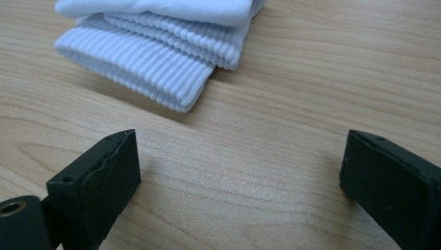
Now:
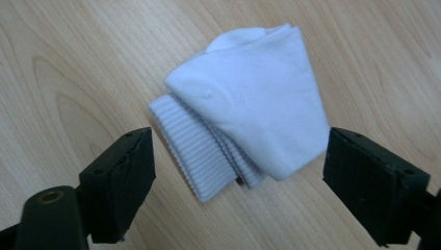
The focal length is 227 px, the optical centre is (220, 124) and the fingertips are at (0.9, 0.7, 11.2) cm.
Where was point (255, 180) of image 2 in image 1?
[229, 48]
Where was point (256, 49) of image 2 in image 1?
out of view
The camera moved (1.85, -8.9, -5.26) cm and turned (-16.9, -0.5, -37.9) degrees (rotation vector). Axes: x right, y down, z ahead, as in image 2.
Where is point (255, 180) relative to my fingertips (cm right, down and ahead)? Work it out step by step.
In image 1: (229, 48)
Lens distortion: small
Without the rotation = (229, 48) rotated by (16.9, 0.5, 37.9) degrees = (307, -5)
Shift in y = -5 - 180 = -185 px
Pixels from centre = -5 - 124 = -129 px
Depth = (focal length * move down - pixels from centre * move ahead) / shift = (227 * (-8.9) - (-129) * (-5.26)) / (-185) = (-2020.3 - 678.54) / (-185) = -2698.84 / (-185) = 14.6 cm
Right of the camera = (x - centre x) * depth / focal length = (255 - 220) * 14.6 / 227 = 2.3 cm
Down from the camera = (y - centre y) * depth / focal length = (180 - 124) * 14.6 / 227 = 3.6 cm
From the fingertips = (right, down, depth) - fingertips = (2.3, 3.6, 14.6) - (0.9, 0.7, 11.2) = (1.4, 2.9, 3.4) cm
Between the fingers? no
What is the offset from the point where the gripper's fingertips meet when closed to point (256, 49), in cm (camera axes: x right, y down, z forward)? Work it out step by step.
In image 1: out of view, so can't triangulate
Estimated depth: about 14.3 cm
Right of the camera = (x - centre x) * depth / focal length = (256 - 220) * 14.3 / 227 = 2.3 cm
Down from the camera = (y - centre y) * depth / focal length = (49 - 124) * 14.3 / 227 = -4.7 cm
From the fingertips = (right, down, depth) - fingertips = (2.3, -4.7, 14.3) - (0.9, 0.7, 11.2) = (1.4, -5.4, 3.1) cm
Between the fingers? no
